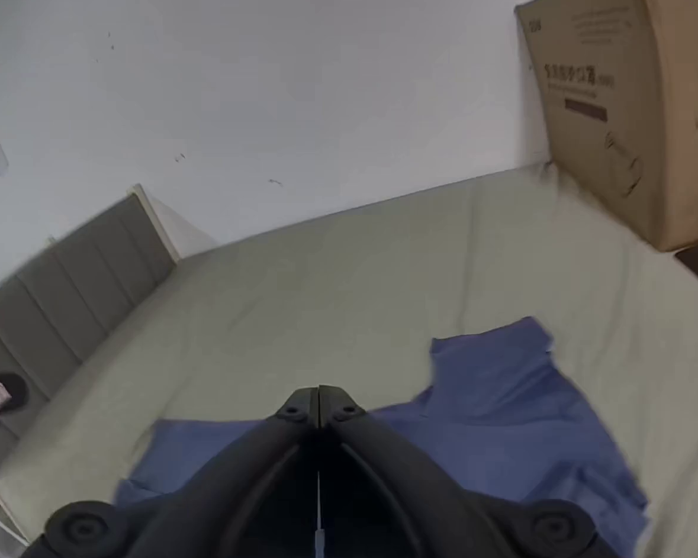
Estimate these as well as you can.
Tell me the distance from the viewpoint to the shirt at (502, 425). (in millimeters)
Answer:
344 mm, roughly.
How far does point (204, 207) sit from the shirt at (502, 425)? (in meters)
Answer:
I'd say 1.226 m.
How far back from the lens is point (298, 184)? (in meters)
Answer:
Somewhere near 1.111 m.
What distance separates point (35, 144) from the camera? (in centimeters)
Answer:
Close to 111.4 cm.
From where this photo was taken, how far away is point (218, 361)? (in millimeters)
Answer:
623 mm from the camera.
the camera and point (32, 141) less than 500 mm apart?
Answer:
no
